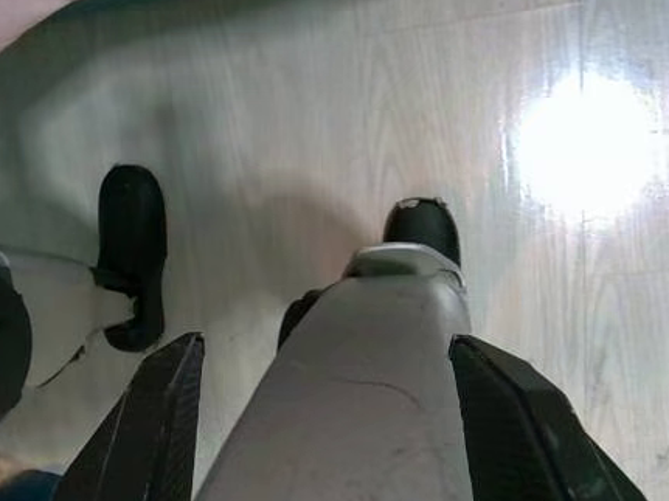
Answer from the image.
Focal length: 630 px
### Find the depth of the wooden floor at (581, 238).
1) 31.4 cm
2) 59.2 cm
2

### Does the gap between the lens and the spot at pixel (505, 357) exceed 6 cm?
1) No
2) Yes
2

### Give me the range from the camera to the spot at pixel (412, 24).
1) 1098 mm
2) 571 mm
2

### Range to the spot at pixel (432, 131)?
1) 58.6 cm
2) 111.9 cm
1

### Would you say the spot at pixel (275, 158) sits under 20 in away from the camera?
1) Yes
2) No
2

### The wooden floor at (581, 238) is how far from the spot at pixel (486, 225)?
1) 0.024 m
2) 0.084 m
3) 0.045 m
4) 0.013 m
2

